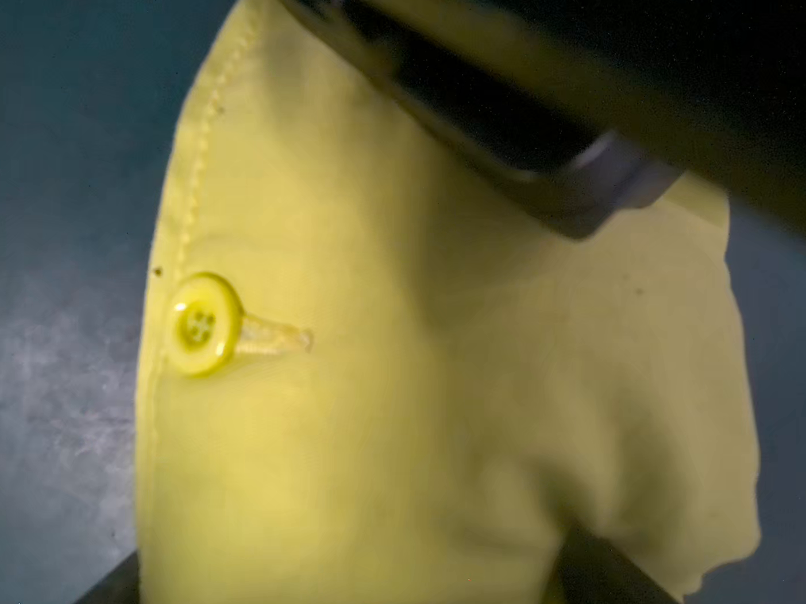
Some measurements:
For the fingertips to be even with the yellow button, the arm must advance 0.6 in.
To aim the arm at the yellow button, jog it 1.4 in to the left and 2.1 in up.
